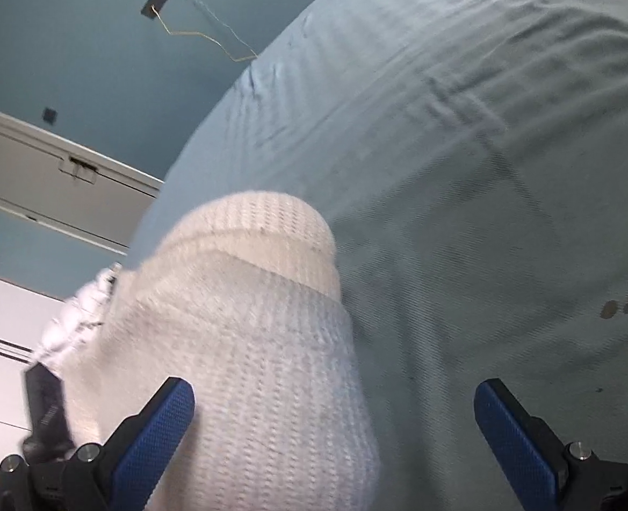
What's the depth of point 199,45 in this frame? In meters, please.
About 1.237 meters.
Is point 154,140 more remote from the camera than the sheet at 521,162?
Yes.
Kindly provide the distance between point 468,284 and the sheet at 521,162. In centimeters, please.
About 8.9 centimeters.
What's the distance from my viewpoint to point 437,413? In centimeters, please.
About 16.5 centimeters.
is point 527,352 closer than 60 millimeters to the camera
No.
